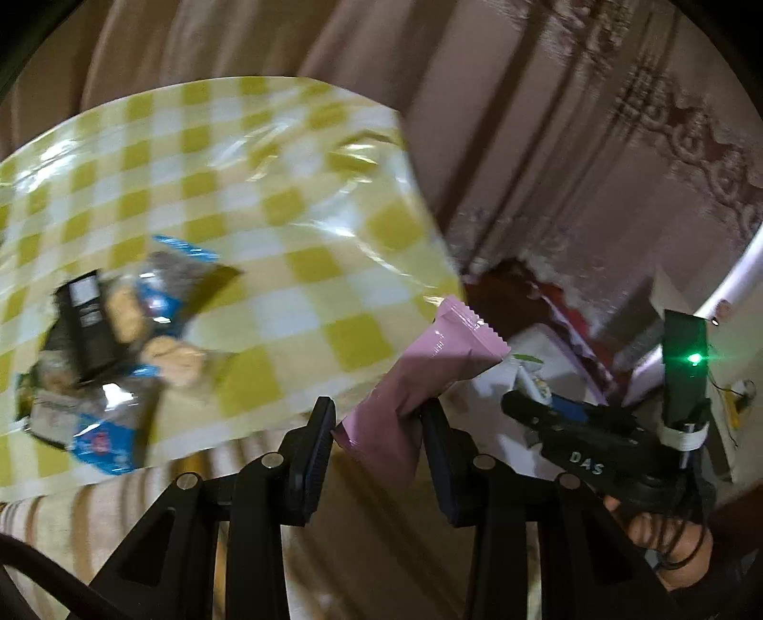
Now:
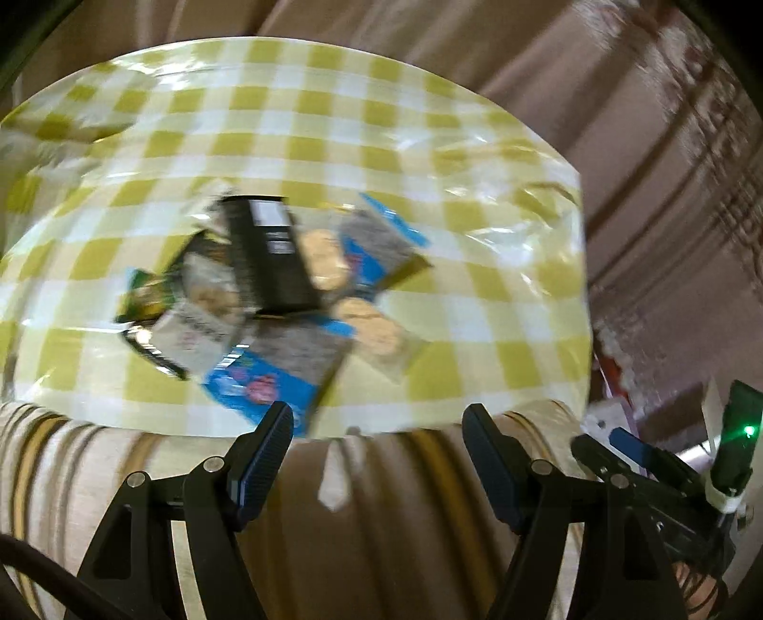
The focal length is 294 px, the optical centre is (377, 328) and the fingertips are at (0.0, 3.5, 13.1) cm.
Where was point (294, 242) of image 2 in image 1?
[103, 308]
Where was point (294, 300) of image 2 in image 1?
[101, 361]
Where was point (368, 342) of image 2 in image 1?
[171, 375]
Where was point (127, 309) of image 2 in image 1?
[19, 409]
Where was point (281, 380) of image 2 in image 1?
[111, 431]
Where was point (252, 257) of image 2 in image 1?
[73, 336]
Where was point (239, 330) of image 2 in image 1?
[80, 399]
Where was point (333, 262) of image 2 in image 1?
[129, 314]
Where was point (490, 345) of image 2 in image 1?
[315, 331]
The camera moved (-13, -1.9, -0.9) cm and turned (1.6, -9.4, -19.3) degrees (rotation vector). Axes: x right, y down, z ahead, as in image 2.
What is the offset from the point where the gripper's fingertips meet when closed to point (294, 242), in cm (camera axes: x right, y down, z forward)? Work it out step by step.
Match in image 1: (103, 308)
Lens distortion: too large to triangulate
Depth by eye ≈ 22.0 cm
Right of the camera ≈ -6.5 cm
Down from the camera ≈ -6.8 cm
From the fingertips = (right, down, depth) − fingertips = (-6.5, -6.8, 22.0) − (0.0, 3.5, 13.1) = (-6.5, -10.3, 8.9) cm
Between the fingers? no
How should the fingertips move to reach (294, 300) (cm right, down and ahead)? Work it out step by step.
Match in image 1: (101, 361)
Lens distortion: too large to triangulate
Depth by eye ≈ 19.2 cm
Right of the camera ≈ -5.6 cm
Down from the camera ≈ -1.9 cm
From the fingertips = (right, down, depth) − fingertips = (-5.6, -1.9, 19.2) − (0.0, 3.5, 13.1) = (-5.6, -5.4, 6.1) cm
Between the fingers? no
